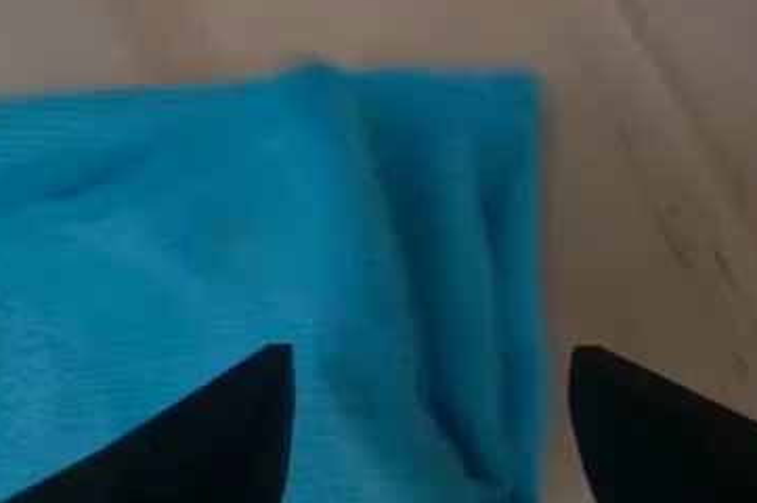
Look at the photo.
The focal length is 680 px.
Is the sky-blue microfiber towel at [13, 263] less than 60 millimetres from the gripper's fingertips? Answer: no
